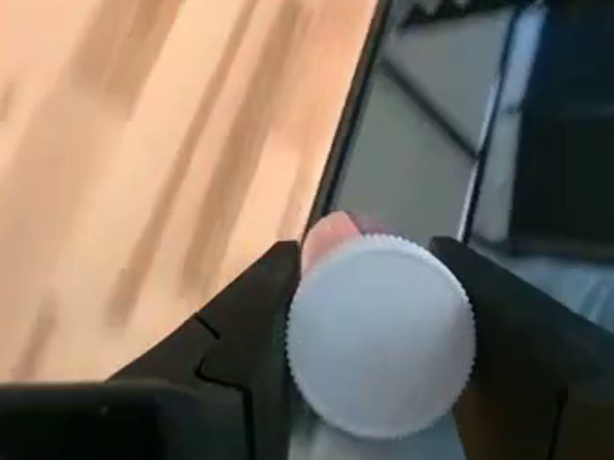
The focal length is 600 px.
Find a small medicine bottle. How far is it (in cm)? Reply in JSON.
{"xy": [379, 337], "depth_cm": 7.8}
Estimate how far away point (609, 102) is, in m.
2.119
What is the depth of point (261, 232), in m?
0.365
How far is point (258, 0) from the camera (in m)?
0.370
